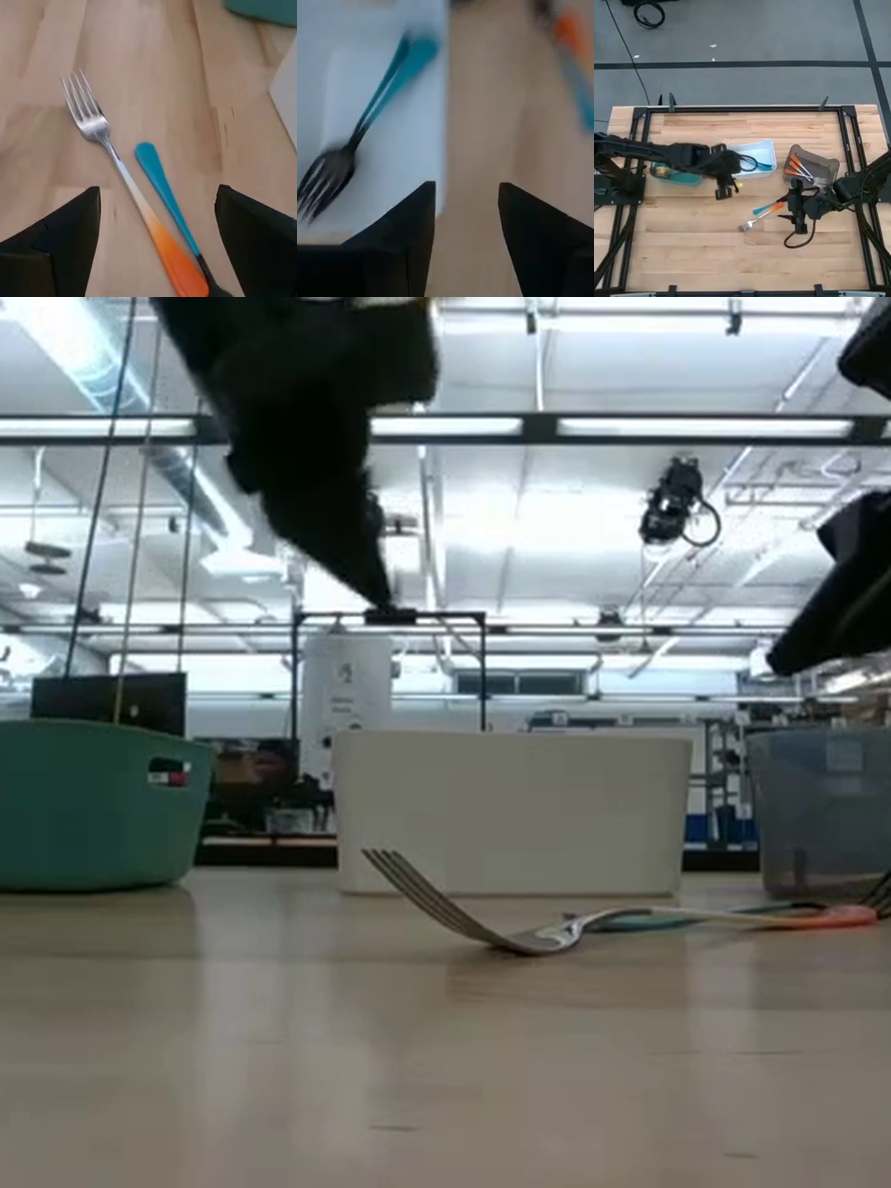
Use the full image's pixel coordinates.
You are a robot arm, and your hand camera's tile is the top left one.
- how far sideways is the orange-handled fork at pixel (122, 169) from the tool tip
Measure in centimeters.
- left by 2.2 cm
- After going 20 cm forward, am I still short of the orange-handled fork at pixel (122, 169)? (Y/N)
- N
